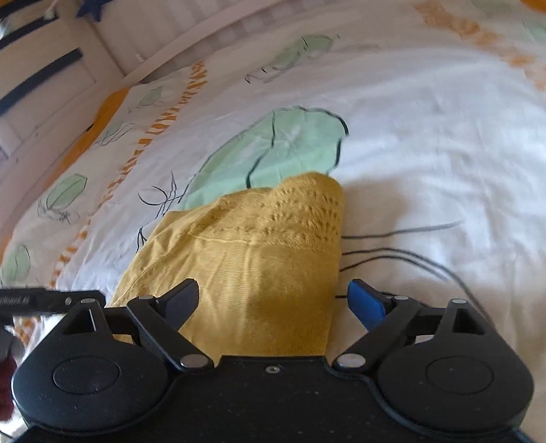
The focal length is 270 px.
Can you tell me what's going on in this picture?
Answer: A black two-sided gripper is positioned at a soft yellow piece of fabric that stands up in a rounded heap on a white cloth printed with leaves.
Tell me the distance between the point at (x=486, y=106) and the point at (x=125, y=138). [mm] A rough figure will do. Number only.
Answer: 808
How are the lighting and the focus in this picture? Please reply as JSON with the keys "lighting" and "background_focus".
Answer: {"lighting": "bright and soft", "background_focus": "blurry"}
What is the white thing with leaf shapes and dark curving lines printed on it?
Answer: It looks like a patterned cloth spread over a surface.
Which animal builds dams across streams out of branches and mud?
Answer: Beavers build dams out of branches and mud.
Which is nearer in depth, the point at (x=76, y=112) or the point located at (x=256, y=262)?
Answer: point located at (x=256, y=262)
